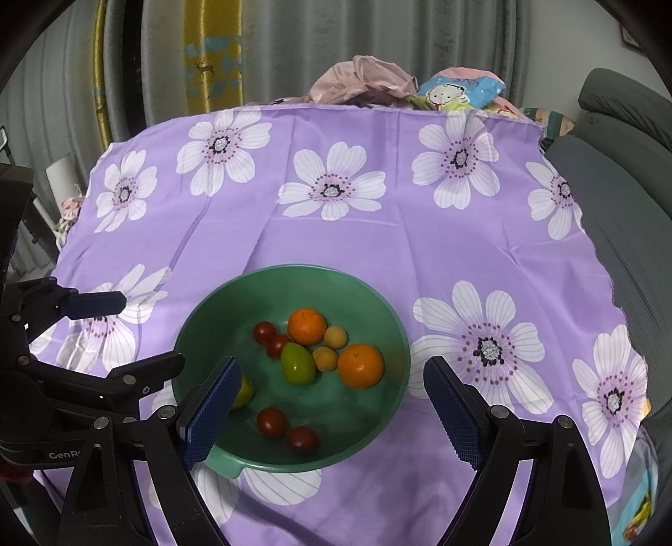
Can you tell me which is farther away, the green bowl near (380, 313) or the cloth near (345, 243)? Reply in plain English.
My answer is the cloth.
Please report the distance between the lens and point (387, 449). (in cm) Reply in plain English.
It's roughly 20.5 cm from the lens.
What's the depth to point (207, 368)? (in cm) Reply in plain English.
23.3 cm, roughly.
